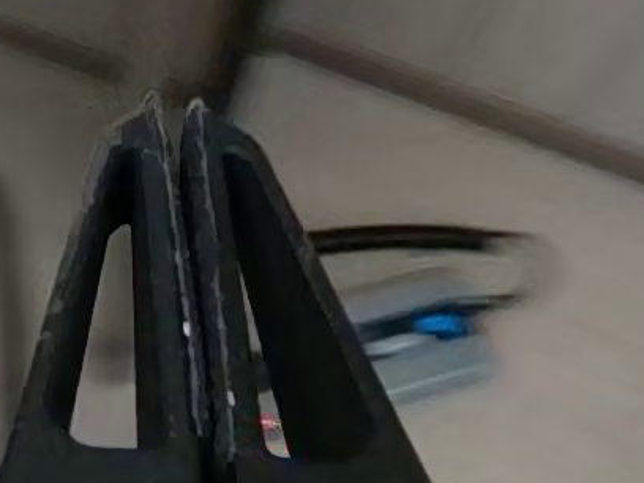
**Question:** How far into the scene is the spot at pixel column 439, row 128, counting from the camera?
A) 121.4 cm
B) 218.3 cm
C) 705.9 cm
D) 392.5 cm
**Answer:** A)

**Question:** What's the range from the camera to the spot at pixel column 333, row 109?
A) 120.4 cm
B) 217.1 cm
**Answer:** A)

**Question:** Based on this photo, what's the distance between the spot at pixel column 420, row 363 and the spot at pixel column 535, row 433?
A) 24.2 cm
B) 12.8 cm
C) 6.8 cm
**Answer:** B)

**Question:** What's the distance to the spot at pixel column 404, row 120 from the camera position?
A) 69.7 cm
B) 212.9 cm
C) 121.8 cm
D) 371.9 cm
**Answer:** C)

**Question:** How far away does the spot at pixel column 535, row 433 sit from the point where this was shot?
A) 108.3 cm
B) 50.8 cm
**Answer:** A)

